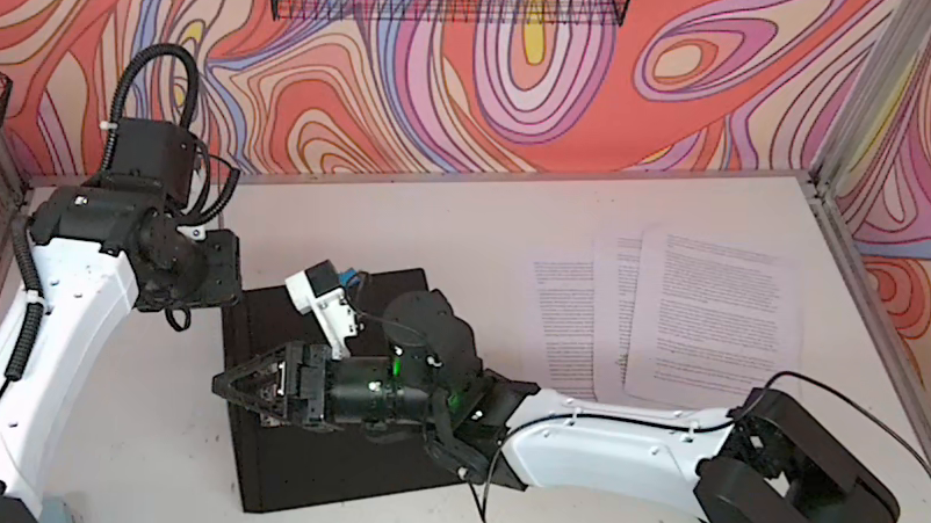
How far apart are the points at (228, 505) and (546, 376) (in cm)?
39.9
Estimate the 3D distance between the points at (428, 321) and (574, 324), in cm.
46.0
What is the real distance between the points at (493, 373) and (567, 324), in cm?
37.7
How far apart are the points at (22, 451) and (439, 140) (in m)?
0.873
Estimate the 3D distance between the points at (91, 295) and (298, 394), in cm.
22.2
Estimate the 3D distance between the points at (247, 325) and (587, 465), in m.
0.579
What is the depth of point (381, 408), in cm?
71.9
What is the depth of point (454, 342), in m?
0.652
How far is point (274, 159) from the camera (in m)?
1.257
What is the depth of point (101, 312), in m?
0.548
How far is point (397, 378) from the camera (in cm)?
70.0
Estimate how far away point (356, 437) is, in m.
0.731
